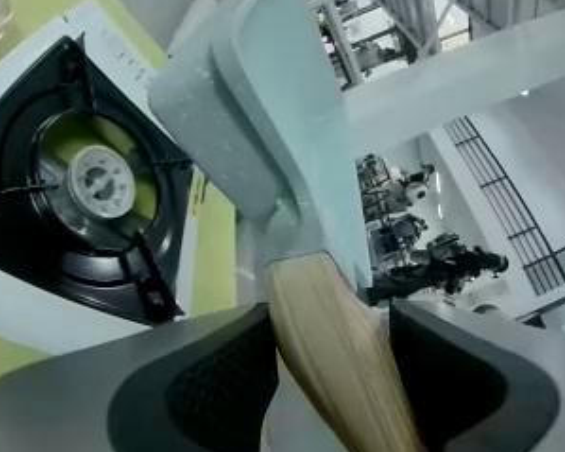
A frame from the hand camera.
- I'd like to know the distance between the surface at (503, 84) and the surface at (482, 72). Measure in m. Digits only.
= 0.143
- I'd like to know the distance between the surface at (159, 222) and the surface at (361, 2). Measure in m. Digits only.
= 6.149
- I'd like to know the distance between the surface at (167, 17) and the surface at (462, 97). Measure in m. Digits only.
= 1.925
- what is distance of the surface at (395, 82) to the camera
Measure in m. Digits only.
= 1.032
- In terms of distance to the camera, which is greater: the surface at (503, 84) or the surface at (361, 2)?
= surface at (361, 2)
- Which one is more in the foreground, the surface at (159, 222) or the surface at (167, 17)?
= surface at (159, 222)
